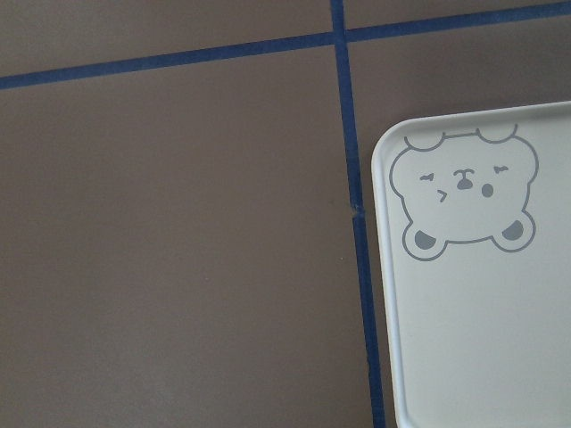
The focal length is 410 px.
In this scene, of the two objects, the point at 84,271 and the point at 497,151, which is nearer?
the point at 497,151

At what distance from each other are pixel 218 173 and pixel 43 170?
0.146m

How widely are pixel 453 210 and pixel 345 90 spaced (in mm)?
126

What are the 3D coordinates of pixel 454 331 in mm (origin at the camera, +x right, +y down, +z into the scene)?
(133, 91, 328)

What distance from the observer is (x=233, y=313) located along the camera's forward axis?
1.126ft

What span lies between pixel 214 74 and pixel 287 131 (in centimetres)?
7.4

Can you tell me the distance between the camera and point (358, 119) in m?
0.326

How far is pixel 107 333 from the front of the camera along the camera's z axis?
35.0 centimetres

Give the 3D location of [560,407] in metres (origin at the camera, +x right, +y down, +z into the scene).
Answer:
(0.220, 0.153, 0.330)

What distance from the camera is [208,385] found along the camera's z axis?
0.349 metres

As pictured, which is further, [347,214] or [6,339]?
[6,339]

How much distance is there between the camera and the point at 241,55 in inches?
12.90

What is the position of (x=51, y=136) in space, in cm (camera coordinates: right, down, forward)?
(-19.3, -6.5, 34.0)

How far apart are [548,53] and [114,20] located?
33.9 cm

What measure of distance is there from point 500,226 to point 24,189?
1.269ft

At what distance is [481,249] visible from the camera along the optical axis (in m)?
0.324

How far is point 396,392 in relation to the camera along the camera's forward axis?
33.1 centimetres

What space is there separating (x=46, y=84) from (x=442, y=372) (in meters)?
0.395

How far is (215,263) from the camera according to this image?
34.1cm

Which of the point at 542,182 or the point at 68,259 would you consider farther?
the point at 68,259

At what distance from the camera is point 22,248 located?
1.144ft
